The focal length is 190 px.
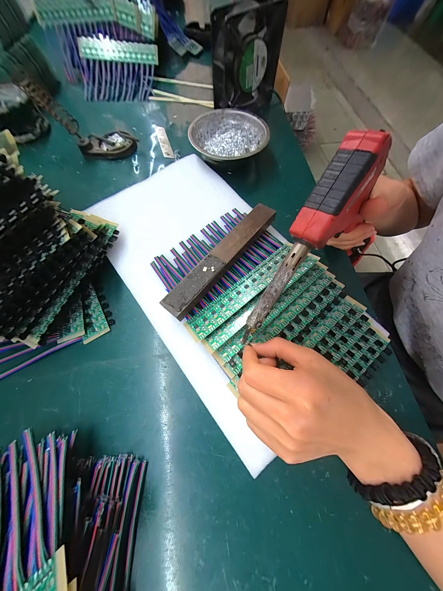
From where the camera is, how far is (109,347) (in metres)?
0.220

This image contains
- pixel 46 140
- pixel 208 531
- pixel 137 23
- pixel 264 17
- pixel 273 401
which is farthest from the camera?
pixel 137 23

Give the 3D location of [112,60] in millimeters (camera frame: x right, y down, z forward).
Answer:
(-260, -561, 445)

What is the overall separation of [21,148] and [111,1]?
1.290 ft

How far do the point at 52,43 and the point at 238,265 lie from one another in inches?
26.53

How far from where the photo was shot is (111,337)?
0.224 m

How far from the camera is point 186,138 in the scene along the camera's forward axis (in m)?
0.357

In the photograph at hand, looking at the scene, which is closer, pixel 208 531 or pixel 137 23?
pixel 208 531

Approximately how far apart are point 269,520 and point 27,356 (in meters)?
0.303

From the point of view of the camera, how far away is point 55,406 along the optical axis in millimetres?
200

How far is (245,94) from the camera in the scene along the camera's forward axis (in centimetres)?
35.3

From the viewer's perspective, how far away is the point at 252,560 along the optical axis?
16.2 cm

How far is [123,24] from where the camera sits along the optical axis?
1.355 feet

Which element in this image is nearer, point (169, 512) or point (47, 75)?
point (169, 512)

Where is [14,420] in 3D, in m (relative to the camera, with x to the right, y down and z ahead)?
(-0.215, 0.130, 0.194)

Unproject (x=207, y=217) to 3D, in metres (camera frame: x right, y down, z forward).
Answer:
(-0.020, -0.111, 0.266)

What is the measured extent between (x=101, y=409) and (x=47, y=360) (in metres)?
0.089

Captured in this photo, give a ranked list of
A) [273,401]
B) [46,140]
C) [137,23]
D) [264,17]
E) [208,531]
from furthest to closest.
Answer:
1. [137,23]
2. [46,140]
3. [264,17]
4. [208,531]
5. [273,401]

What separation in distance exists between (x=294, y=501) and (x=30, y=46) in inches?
34.18

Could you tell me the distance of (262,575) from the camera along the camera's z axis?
158 millimetres

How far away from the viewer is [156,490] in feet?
0.579

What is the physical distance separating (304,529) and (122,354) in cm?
24.2

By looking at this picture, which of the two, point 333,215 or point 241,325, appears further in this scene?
point 241,325
